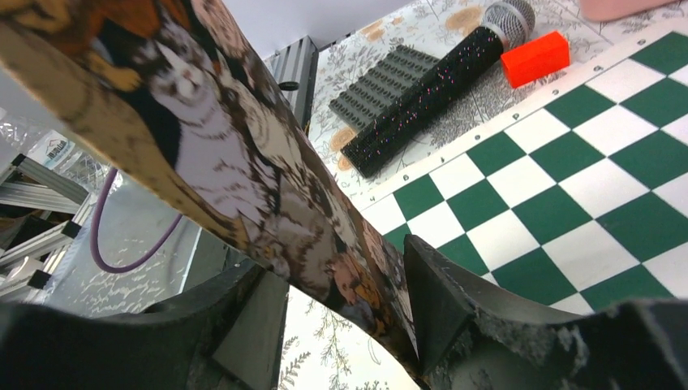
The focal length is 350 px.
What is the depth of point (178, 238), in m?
0.48
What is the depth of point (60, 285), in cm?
57.5
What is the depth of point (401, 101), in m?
0.34
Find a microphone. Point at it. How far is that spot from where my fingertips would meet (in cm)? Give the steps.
Where the fingertips would meet: pixel (345, 242), depth ≈ 14.9 cm
Microphone: pixel (502, 32), depth ≈ 33.1 cm
Ahead = object depth − fingertip depth = 33.1 − 14.9 = 18.2 cm
Right of the fingertips ≈ 14.8 cm
Down from the fingertips ≈ -17.7 cm
Total distance = √(ahead² + right² + down²) = √(18.2² + 14.8² + (-17.7)²) = 29.4 cm
